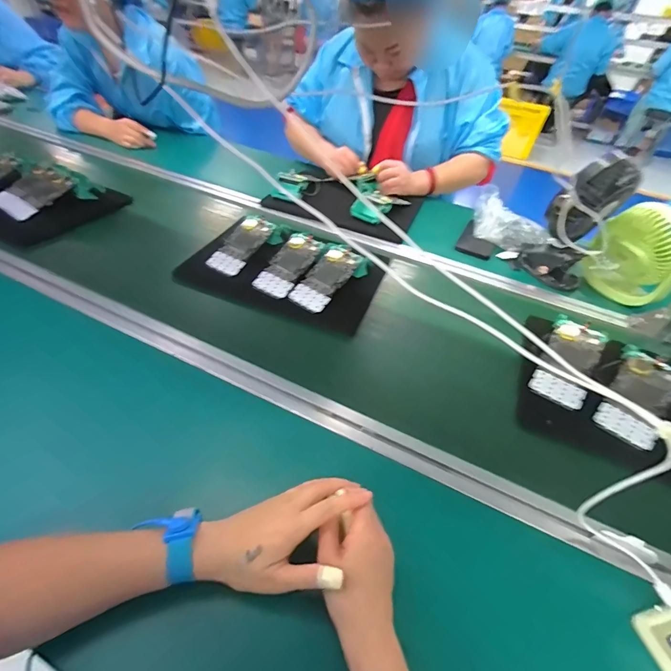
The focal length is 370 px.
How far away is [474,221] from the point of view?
2.808 ft

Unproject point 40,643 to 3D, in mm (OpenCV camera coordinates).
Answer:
(-234, 243, 292)

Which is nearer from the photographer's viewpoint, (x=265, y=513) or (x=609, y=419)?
(x=265, y=513)

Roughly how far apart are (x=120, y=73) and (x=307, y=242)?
2.893ft

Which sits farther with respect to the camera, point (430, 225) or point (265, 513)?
point (430, 225)

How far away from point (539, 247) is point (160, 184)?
887 mm

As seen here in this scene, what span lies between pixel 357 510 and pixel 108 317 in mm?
524

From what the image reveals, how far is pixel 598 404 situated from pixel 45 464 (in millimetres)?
1117

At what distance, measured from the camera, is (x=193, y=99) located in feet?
3.769

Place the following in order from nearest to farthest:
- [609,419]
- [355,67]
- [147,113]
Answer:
[609,419]
[355,67]
[147,113]

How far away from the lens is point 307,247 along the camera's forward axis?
0.696 meters

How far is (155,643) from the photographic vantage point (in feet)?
1.044

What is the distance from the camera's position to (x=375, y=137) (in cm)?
100.1

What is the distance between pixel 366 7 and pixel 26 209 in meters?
0.810

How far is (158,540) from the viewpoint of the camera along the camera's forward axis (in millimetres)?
330

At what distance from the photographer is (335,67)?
3.384ft

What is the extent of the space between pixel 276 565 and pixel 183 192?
86.5cm

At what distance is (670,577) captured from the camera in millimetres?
381

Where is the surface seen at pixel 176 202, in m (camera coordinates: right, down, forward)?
(-0.390, -0.328, 0.906)

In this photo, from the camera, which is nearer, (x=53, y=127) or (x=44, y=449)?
(x=44, y=449)

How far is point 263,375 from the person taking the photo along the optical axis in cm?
52.3

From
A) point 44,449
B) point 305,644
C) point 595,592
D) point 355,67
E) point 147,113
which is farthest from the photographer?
point 147,113

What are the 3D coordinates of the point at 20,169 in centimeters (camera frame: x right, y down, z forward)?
(-67.5, -35.7, 79.1)
